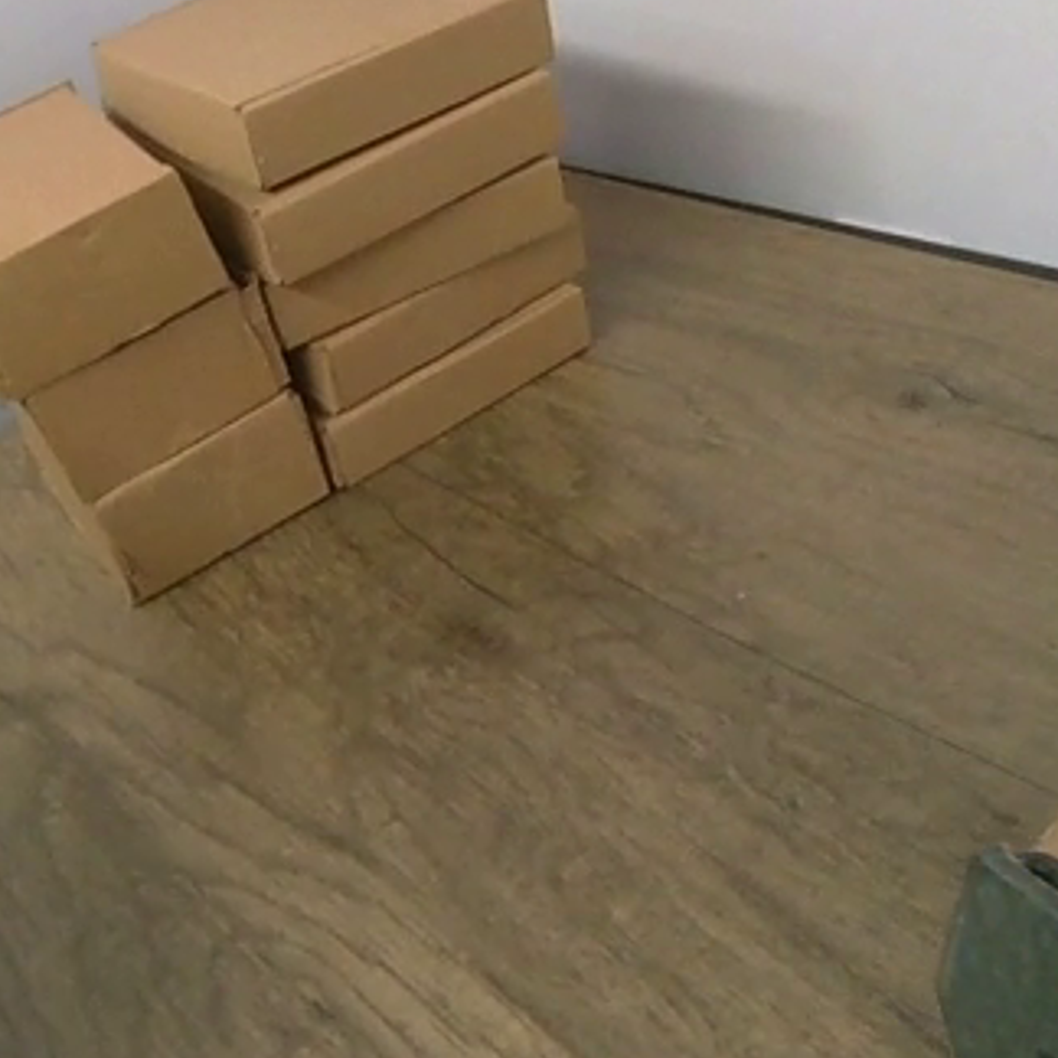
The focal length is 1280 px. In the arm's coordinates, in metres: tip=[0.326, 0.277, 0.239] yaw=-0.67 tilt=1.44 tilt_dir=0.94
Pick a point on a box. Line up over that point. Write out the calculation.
Box: pixel (63, 240)
Spot straight below the gripper: below the picture
Error right in the picture ≈ -0.127 m
Error up in the picture ≈ 0.355 m
Picture right, in the arm's axes = (cos(yaw), sin(yaw)) = (cos(-0.67), sin(-0.67)) = (0.784, -0.621)
Picture up, in the arm's axes = (-sin(yaw), cos(yaw)) = (0.621, 0.784)
Move = error right × picture right + error up × picture up = -0.127 × (0.784, -0.621) + 0.355 × (0.621, 0.784) = (0.121, 0.357) m
New position = tip + move = (0.326, 0.277) + (0.121, 0.357) = (0.447, 0.634) m
Length of the move = √(0.121² + 0.357²) = 0.377 m
Lined up before moving (within 0.02 m)? 0.377 ≥ 0.02, so no
